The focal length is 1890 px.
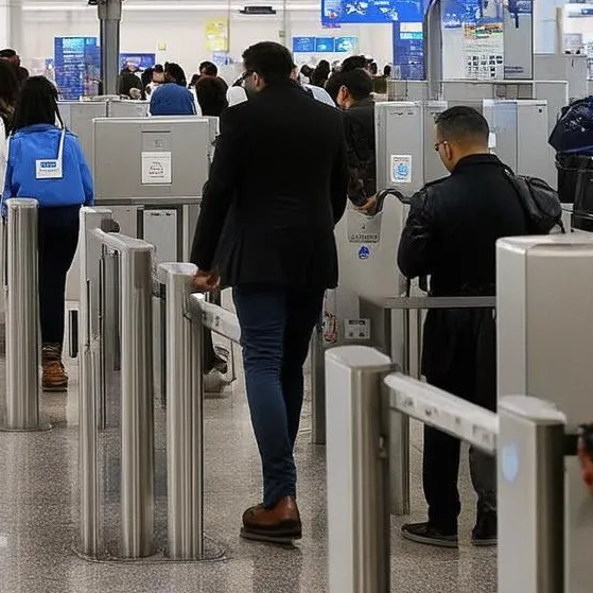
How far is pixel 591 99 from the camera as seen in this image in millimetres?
12395

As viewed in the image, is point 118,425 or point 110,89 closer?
point 118,425

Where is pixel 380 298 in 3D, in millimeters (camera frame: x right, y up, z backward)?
(307, -8, -6910)

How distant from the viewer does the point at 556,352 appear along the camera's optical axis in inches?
137

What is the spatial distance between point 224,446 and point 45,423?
36.7 inches

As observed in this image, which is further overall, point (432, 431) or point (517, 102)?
point (517, 102)

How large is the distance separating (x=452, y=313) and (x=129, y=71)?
56.9ft

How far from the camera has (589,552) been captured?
3061 mm

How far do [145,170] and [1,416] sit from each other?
1960 mm

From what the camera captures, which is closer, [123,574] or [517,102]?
[123,574]

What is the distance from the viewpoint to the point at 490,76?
584 inches

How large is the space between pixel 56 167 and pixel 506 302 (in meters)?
5.56

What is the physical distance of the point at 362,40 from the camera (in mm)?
42603

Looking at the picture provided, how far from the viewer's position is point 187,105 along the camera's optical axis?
1315cm

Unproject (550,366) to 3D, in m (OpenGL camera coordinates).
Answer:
(0.47, -0.13, -3.48)

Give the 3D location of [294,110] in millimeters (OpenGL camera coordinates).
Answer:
(-7, 597, -6048)

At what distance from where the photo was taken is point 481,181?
19.7 feet

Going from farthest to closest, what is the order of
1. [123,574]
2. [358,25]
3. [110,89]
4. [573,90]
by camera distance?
[358,25] > [573,90] > [110,89] > [123,574]

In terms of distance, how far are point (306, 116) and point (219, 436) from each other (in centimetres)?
233

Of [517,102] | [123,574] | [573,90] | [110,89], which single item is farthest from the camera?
[573,90]

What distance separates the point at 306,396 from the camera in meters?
9.11

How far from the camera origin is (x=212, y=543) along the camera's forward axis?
20.0ft

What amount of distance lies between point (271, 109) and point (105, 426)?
8.00 ft
